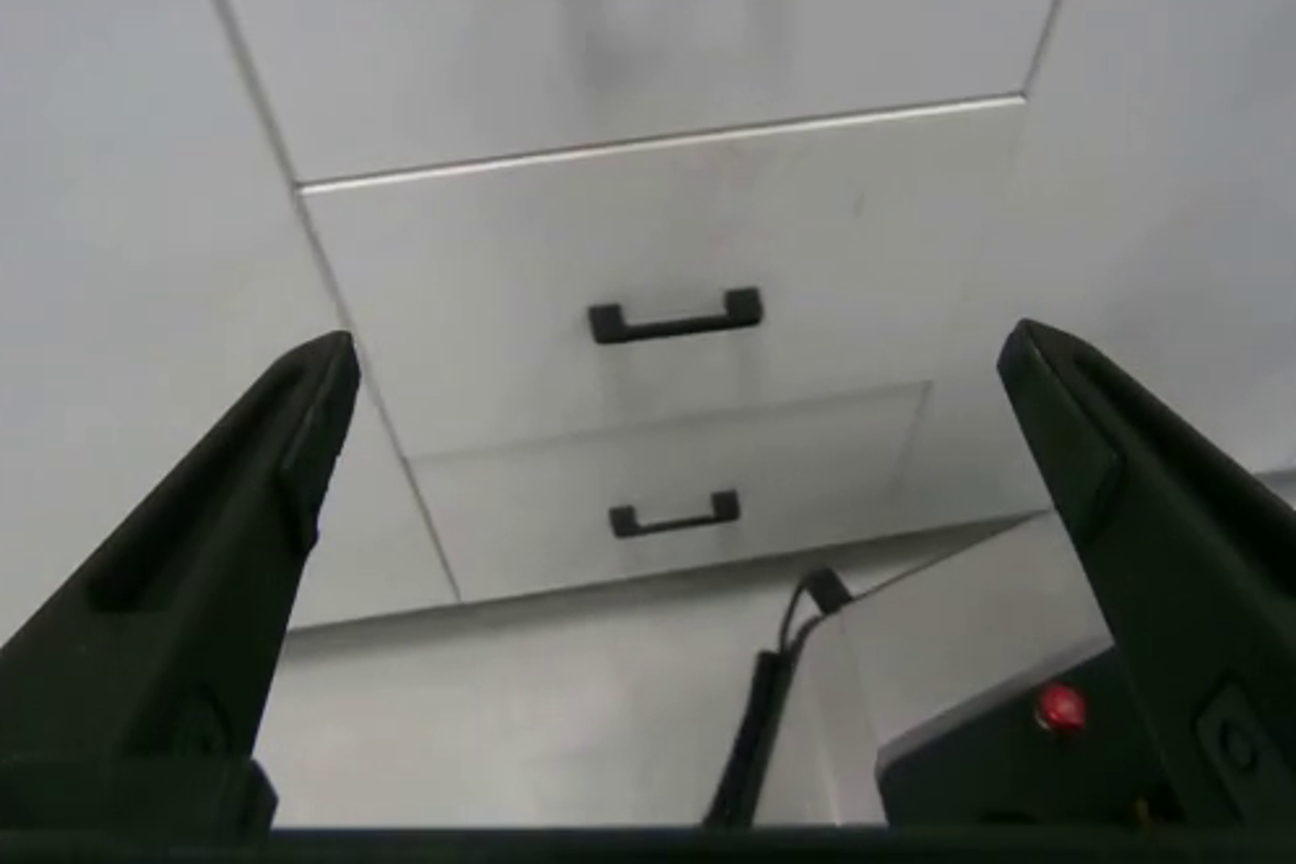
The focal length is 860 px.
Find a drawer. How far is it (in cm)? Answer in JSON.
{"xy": [451, 42], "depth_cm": 35.7}
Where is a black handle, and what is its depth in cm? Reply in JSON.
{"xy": [727, 508], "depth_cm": 64.7}
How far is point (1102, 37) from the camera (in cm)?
42.1
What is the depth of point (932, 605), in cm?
58.9
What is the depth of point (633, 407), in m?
0.548
